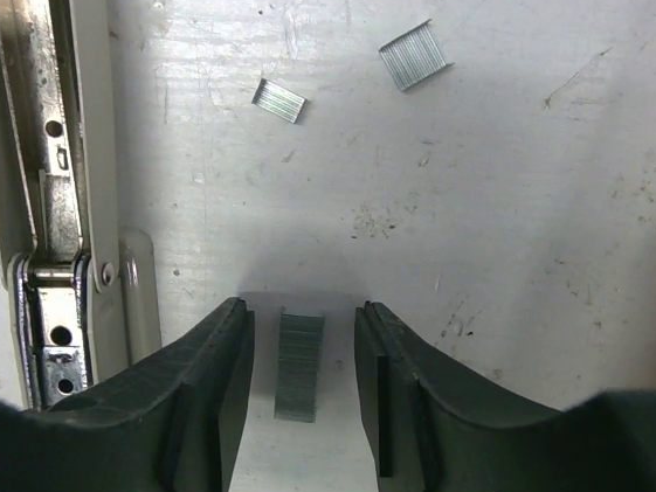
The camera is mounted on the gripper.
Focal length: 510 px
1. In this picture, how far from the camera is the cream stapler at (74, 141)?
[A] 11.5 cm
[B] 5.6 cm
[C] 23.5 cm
A
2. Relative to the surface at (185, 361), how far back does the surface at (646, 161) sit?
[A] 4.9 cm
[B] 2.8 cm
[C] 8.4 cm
A
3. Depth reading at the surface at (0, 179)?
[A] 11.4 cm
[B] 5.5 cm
A
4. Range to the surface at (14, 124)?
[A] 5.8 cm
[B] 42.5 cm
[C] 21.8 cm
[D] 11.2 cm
D
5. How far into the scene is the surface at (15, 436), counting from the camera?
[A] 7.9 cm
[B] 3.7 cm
B
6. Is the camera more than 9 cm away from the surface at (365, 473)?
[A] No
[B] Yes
B
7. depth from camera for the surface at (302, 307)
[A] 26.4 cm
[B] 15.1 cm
B
